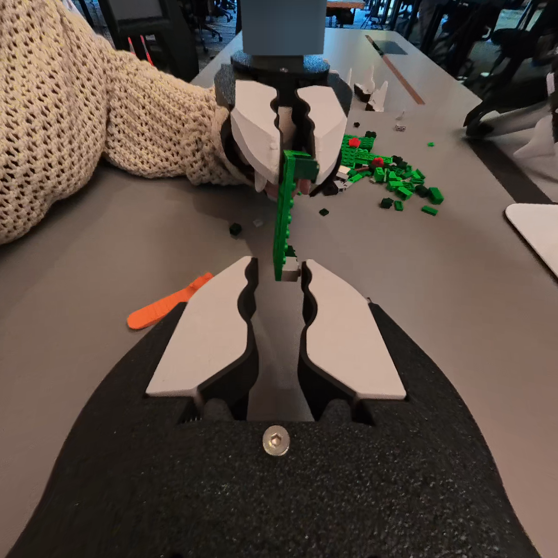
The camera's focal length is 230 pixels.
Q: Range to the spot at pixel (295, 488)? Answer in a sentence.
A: As far as I can tell, the spot at pixel (295, 488) is 4 cm from the camera.
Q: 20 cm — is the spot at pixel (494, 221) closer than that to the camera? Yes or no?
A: No.
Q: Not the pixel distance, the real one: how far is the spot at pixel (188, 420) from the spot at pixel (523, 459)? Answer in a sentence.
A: A string stretched from the spot at pixel (188, 420) to the spot at pixel (523, 459) would measure 20 cm.
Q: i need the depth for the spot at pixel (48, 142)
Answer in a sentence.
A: Measured from the camera, the spot at pixel (48, 142) is 21 cm away.
